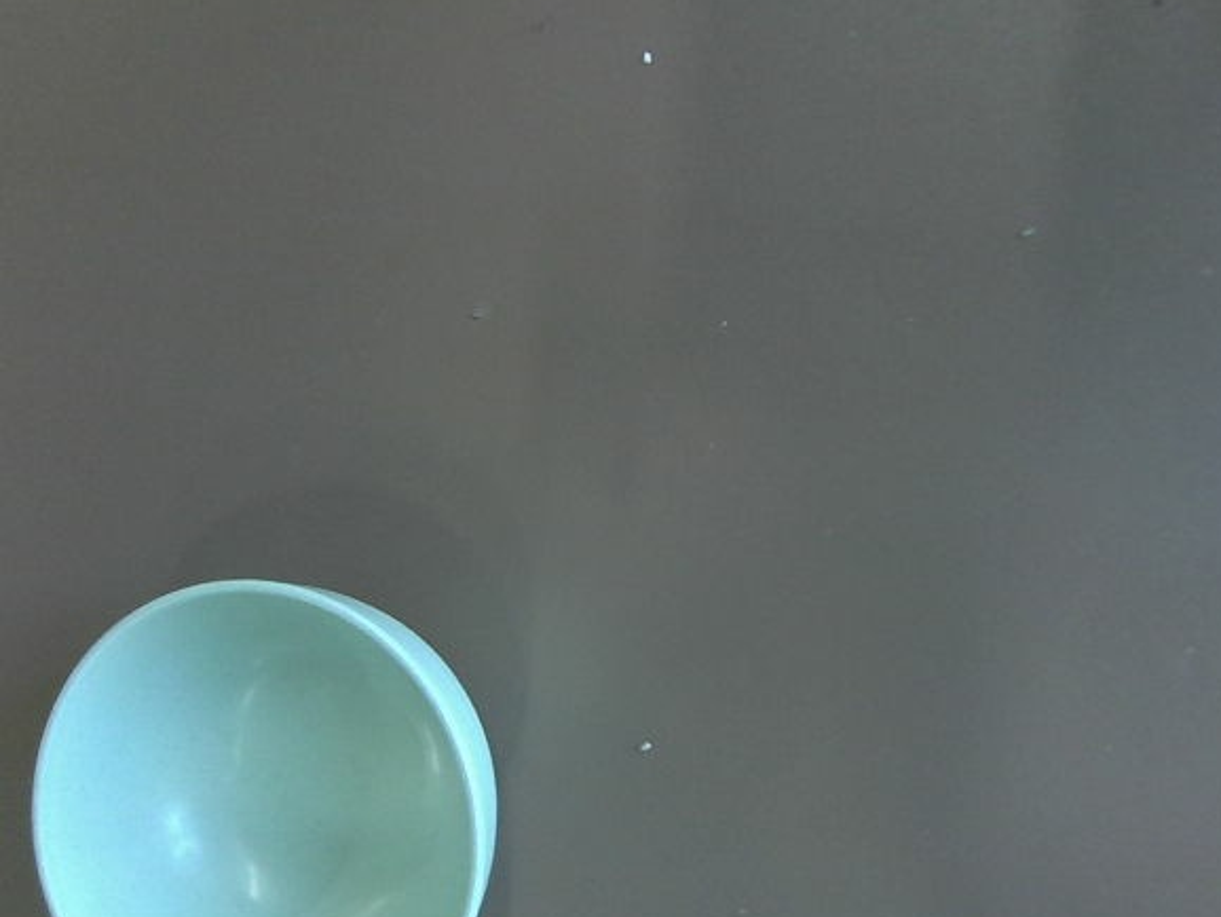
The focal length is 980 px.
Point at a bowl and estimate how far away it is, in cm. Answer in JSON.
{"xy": [265, 776], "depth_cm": 28.5}
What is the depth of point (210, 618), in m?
0.269
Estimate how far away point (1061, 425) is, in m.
0.265
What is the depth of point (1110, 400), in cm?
26.3
